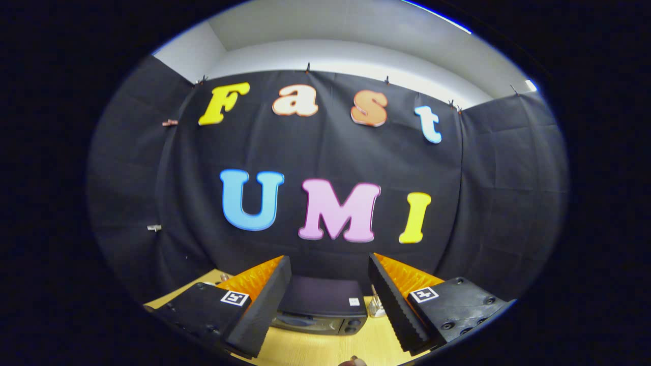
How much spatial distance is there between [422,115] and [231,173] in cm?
111.7

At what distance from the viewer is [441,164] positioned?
77.9 cm

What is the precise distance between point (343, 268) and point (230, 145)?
876mm

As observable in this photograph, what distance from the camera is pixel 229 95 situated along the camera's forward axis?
27.00 inches

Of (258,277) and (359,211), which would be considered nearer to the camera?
(258,277)

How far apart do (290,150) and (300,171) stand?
0.401 feet

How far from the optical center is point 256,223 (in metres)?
0.67

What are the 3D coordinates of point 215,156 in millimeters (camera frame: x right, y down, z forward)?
(-586, -167, 678)

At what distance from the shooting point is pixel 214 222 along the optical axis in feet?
2.15

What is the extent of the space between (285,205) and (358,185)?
0.34 metres

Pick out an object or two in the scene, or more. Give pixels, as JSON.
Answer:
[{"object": "tabletop", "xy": [325, 345]}]

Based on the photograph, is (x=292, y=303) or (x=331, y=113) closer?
(x=292, y=303)

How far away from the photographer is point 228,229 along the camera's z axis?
66.1 cm

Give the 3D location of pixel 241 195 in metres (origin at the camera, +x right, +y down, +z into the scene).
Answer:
(-0.410, 0.058, 0.681)

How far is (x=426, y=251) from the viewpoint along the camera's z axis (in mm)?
740

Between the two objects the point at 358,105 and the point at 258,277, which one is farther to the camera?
the point at 358,105

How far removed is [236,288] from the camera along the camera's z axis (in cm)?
6.9

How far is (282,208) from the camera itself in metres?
0.69
